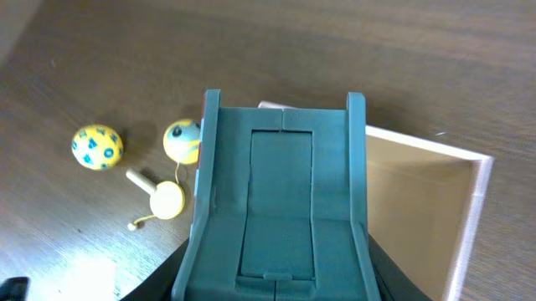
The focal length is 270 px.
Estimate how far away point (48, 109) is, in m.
0.525
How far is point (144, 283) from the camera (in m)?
0.061
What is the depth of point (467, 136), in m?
0.290
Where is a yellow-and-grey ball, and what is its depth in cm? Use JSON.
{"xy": [97, 143], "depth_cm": 37.6}
